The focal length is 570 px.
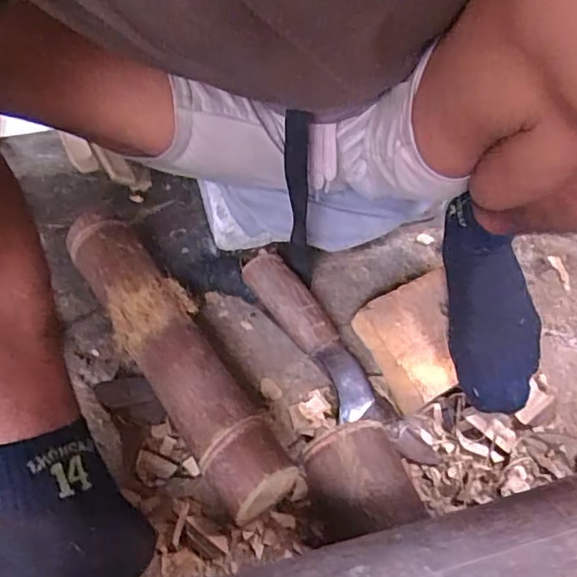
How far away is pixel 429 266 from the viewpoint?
0.687m

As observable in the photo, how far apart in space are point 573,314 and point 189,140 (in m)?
0.498

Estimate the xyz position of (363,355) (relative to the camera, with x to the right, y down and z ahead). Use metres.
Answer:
(0.080, 0.071, 0.604)

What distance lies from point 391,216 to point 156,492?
376mm

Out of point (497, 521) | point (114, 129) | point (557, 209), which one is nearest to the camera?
point (557, 209)

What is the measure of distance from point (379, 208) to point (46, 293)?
36.3 centimetres

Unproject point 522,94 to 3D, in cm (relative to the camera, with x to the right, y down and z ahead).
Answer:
(10.2, -8.5, 24.8)

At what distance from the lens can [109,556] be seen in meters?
0.424

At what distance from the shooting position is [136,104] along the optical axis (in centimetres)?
44.4

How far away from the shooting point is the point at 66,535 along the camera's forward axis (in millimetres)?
401

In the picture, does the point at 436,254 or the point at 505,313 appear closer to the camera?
the point at 505,313

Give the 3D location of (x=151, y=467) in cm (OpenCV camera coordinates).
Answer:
(-12.6, 16.5, 52.2)

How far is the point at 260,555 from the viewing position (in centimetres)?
47.7

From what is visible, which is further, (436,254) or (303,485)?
(436,254)

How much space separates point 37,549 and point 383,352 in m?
0.336

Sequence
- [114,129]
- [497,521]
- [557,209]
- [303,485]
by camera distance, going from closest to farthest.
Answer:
[557,209] < [497,521] < [114,129] < [303,485]

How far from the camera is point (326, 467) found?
48.5 centimetres

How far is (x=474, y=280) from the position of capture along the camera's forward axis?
540 mm

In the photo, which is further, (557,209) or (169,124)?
(169,124)

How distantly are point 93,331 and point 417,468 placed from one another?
0.359 meters

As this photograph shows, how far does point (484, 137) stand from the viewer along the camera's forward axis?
0.983ft

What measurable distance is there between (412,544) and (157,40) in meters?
0.349

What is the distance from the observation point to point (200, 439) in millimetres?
482
